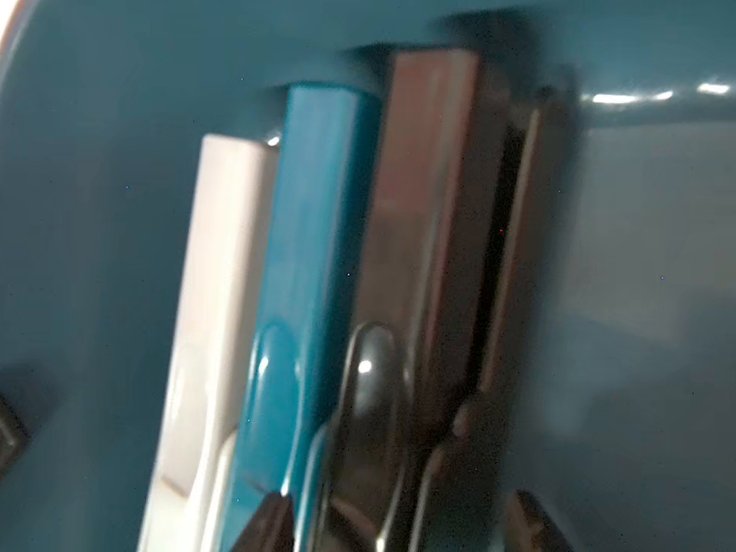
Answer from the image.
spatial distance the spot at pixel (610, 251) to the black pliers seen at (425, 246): 1.7 in
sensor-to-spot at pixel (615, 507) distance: 4.3 in
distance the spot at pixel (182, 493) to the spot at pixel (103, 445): 1.5 in
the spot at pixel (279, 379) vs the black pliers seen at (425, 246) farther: The spot at pixel (279, 379)
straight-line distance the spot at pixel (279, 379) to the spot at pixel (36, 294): 2.8 in
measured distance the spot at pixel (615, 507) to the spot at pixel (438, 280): 2.3 in
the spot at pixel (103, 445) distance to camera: 6.2 in
